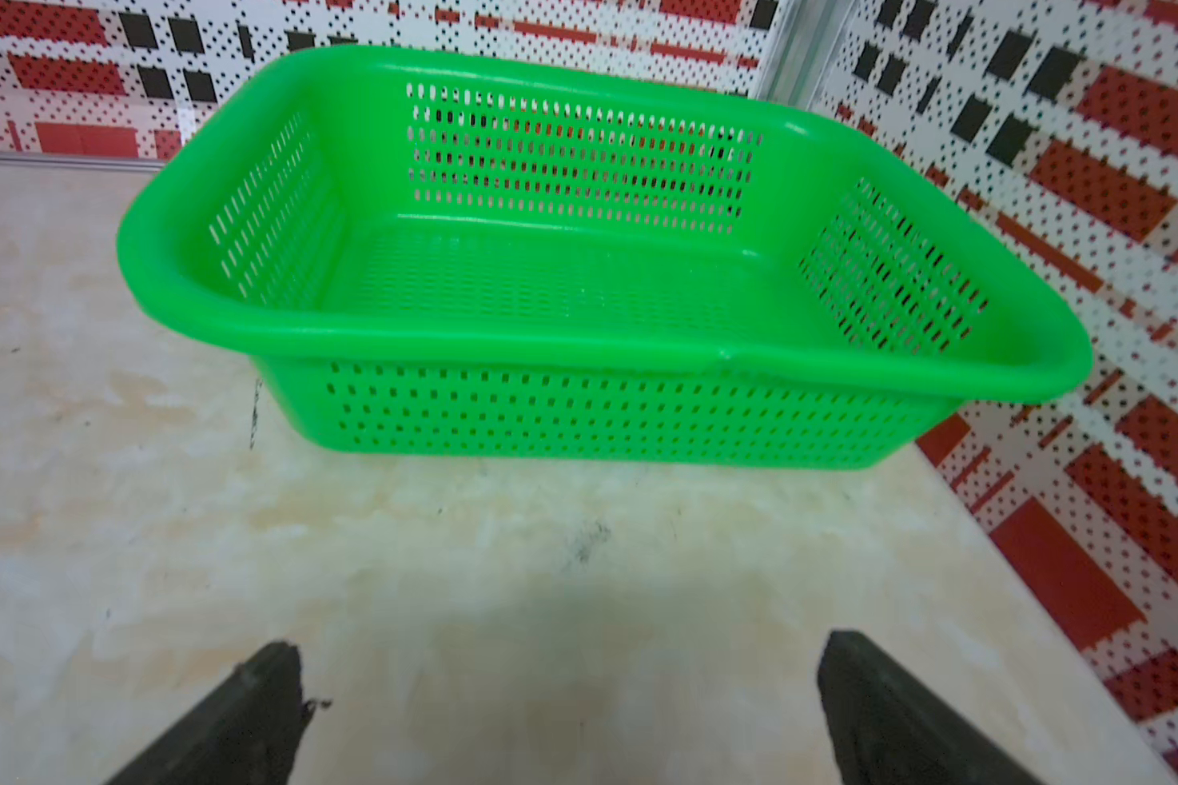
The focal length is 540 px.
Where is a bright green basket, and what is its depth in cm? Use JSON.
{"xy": [500, 258], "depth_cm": 36.0}
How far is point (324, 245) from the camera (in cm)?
30.4
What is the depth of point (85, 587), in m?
0.188
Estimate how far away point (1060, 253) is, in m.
0.286
